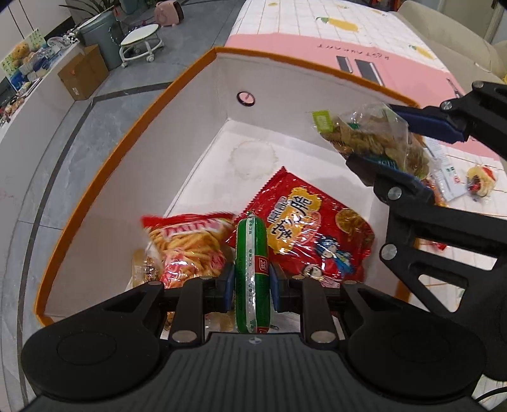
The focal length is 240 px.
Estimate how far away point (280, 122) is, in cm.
26.2
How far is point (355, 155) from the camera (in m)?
0.118
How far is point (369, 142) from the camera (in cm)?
10.6
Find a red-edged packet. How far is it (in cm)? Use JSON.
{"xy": [317, 238], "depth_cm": 18.1}
